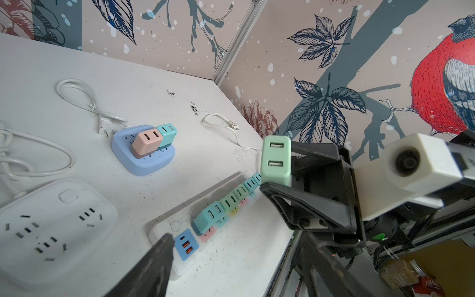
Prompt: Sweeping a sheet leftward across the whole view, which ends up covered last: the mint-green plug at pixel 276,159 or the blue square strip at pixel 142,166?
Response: The blue square strip.

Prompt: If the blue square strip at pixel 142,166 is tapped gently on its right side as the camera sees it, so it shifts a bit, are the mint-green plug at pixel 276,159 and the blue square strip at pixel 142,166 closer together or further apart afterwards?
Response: Further apart.

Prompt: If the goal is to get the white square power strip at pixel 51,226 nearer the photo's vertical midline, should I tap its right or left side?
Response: Left.

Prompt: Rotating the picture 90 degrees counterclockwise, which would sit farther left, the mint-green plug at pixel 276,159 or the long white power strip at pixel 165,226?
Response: The mint-green plug.

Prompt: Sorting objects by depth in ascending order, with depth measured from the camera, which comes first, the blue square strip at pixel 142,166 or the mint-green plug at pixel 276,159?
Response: The mint-green plug.

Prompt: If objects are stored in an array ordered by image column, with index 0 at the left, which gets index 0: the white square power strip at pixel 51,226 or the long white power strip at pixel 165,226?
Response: The white square power strip.

